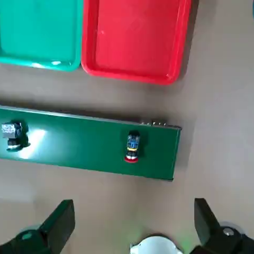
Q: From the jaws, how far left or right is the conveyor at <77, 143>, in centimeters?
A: 18.5 cm to the left
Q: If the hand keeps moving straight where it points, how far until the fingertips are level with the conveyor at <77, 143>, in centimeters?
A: 40.7 cm
